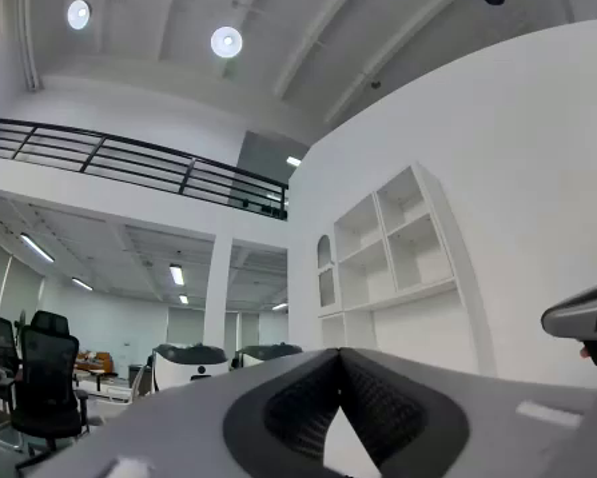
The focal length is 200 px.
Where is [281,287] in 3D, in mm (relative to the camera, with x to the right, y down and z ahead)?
(-478, 1278, 5290)

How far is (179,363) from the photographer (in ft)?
3.773

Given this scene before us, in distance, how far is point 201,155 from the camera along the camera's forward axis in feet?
11.271

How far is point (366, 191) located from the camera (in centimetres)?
161.8

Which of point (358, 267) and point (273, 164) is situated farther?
point (273, 164)

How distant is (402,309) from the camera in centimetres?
103.6

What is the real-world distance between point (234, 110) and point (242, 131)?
1.549 feet

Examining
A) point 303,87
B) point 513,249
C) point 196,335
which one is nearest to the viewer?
point 513,249

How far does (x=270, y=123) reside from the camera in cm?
418.2

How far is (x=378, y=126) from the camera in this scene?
1.680 m

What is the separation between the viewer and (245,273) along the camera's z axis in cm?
418.5

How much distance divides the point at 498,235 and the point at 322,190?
6.292 feet

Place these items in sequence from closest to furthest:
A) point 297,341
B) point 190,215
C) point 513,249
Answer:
point 513,249, point 297,341, point 190,215

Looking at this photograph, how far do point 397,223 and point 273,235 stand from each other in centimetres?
203.2

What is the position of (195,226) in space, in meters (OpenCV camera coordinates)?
(-1.261, -0.162, 2.437)

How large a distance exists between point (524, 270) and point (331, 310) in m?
1.074

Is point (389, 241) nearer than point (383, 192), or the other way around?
point (389, 241)

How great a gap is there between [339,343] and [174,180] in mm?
2927

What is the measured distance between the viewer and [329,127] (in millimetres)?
5304

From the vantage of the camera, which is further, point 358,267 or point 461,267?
point 358,267

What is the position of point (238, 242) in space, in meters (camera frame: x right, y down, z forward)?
(-0.793, 0.040, 2.690)

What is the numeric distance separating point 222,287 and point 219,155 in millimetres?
2544

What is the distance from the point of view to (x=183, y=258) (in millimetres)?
3489
